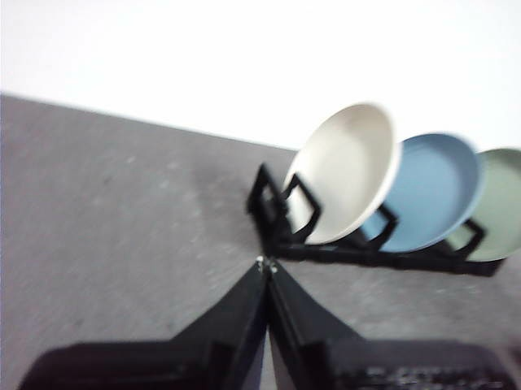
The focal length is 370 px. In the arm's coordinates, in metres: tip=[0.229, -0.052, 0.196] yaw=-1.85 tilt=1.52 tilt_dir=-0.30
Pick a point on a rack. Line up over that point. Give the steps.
Rack: pixel (358, 248)
Spot straight below the gripper: below the picture
Error right in the picture ≈ 0.177 m
Error up in the picture ≈ 0.340 m
Picture right, in the arm's axes = (cos(yaw), sin(yaw)) = (cos(-1.85), sin(-1.85)) = (-0.276, -0.961)
Picture up, in the arm's axes = (-sin(yaw), cos(yaw)) = (0.961, -0.276)
Move = error right × picture right + error up × picture up = 0.177 × (-0.276, -0.961) + 0.340 × (0.961, -0.276) = (0.278, -0.264) m
Goal = tip + move = (0.229, -0.052) + (0.278, -0.264) = (0.507, -0.316) m
Distance to move = √(0.278² + (-0.264)²) = 0.383 m
Lined up already (within 0.02 m)? 0.383 ≥ 0.02, so no
